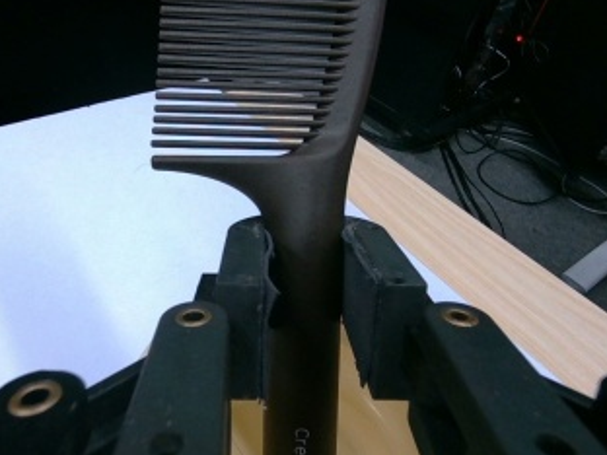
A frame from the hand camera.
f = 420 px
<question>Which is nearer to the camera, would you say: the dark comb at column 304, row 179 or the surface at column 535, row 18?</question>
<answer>The dark comb at column 304, row 179</answer>
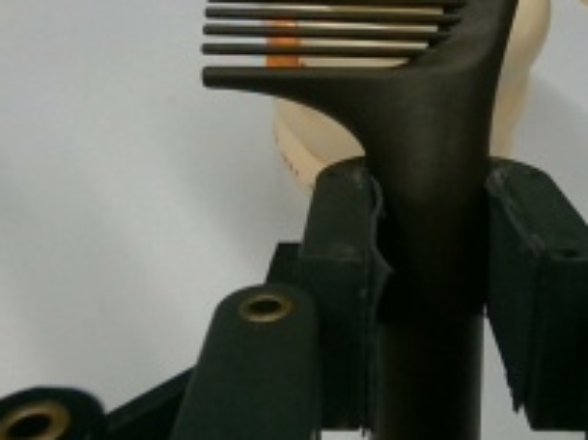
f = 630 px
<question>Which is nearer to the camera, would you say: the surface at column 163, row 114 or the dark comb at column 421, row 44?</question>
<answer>The dark comb at column 421, row 44</answer>
